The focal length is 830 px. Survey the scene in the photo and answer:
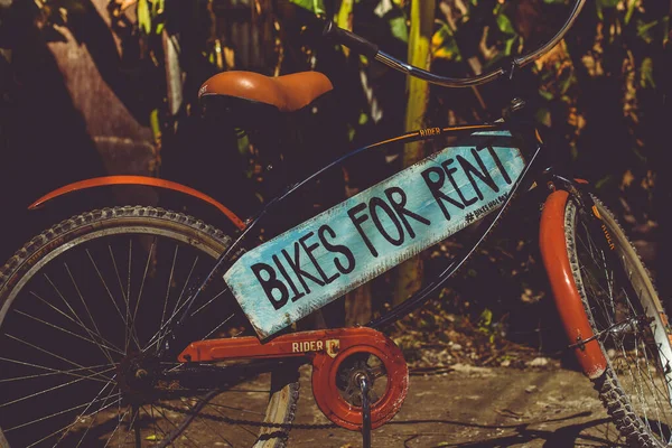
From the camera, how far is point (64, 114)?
13.6 ft

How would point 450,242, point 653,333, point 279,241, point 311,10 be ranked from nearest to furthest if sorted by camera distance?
1. point 279,241
2. point 653,333
3. point 311,10
4. point 450,242

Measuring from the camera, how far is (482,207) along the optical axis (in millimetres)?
2764

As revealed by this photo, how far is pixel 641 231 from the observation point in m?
4.32

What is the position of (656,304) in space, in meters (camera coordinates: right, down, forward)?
(1.18, 0.29, 3.05)

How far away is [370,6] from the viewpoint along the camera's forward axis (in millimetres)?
4113

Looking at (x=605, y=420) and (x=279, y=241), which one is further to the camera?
(x=605, y=420)

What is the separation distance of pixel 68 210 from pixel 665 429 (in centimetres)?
288

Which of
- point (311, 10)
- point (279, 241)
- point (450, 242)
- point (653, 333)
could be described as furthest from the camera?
point (450, 242)

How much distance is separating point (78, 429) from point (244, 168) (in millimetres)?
1553

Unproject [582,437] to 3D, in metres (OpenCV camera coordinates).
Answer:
(0.95, 0.82, 3.19)

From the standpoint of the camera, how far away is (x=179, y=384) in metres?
2.66

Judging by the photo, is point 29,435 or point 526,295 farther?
point 526,295

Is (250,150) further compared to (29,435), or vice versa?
(250,150)

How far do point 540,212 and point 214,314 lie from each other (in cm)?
116

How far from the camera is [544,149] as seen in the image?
2.80 m

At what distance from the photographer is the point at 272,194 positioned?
8.71 feet

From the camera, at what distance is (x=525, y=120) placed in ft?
9.12

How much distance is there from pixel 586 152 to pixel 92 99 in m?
2.55

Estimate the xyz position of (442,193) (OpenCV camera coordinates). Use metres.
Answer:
(0.35, -0.10, 2.73)

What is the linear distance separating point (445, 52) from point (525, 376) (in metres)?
1.64

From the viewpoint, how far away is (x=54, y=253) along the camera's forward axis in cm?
252

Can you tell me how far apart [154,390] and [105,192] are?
1.81 metres
